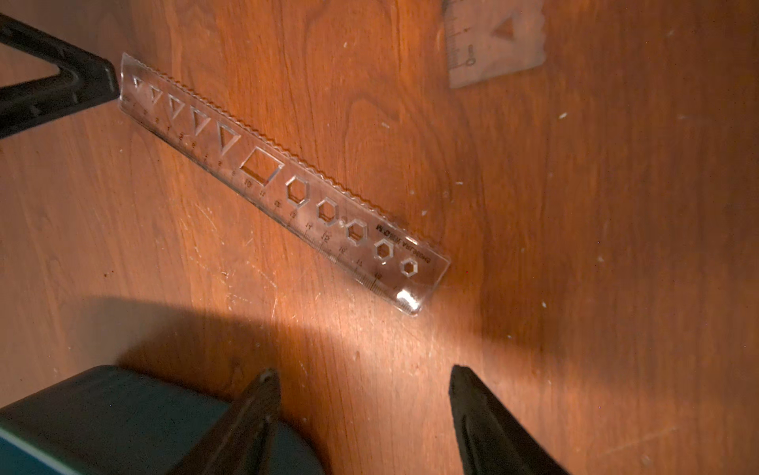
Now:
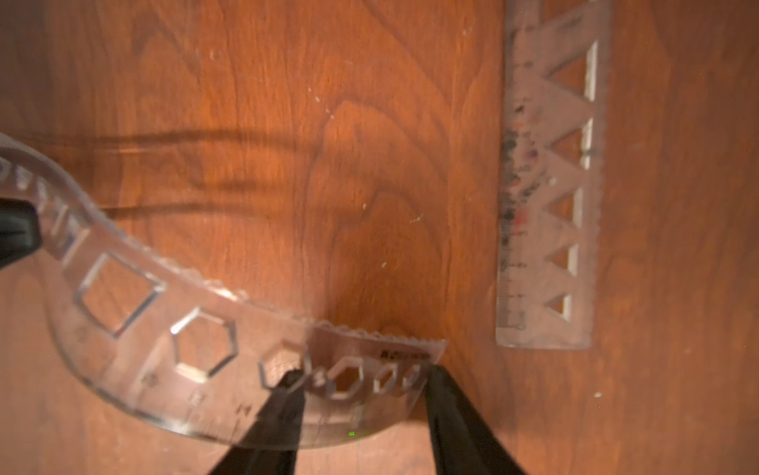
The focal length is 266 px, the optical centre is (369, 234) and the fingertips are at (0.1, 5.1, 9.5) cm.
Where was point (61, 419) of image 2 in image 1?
[165, 231]
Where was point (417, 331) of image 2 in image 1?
[379, 99]
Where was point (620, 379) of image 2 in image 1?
[587, 91]
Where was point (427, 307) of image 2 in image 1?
[385, 73]
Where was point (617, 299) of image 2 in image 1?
[573, 0]
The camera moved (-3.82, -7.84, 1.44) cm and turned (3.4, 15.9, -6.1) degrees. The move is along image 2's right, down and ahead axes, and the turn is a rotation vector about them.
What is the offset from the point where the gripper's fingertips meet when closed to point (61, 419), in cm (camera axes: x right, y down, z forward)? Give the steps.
Same point in image 1: (165, 231)
Lens distortion: small
Without the rotation = (165, 231) rotated by (-3.4, -15.9, 6.1) degrees = (13, 215)
Disparity in y = 215 - 419 = -204 px
Pixels from centre = 215 - 234 = -19 px
Depth = (focal length * move down - pixels from centre * move ahead) / disparity = (266 * (-7.84) - (-19) * 1.44) / (-204) = (-2085.44 - (-27.36)) / (-204) = -2058.08 / (-204) = 10.1 cm
Right of the camera ≈ -11.7 cm
Down from the camera ≈ 6.6 cm
Offset = (right, down, depth) - fingertips = (-11.7, 6.6, 10.1) - (0.1, 5.1, 9.5) = (-11.8, 1.5, 0.6) cm
Would the fingertips close on that exact spot? no
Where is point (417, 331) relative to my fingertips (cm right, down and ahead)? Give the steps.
Same point in image 1: (379, 99)
Lens distortion: small
Without the rotation = (379, 99) rotated by (-3.4, -15.9, 6.1) degrees = (318, 114)
Disparity in y = 114 - 331 = -217 px
Pixels from centre = 114 - 234 = -120 px
Depth = (focal length * move down - pixels from centre * move ahead) / disparity = (266 * (-7.84) - (-120) * 1.44) / (-217) = (-2085.44 - (-172.8)) / (-217) = -1912.64 / (-217) = 8.8 cm
Right of the camera ≈ 1.6 cm
Down from the camera ≈ 3.0 cm
Offset = (right, down, depth) - fingertips = (1.6, 3.0, 8.8) - (0.1, 5.1, 9.5) = (1.5, -2.1, -0.7) cm
Would the fingertips close on that exact spot? no
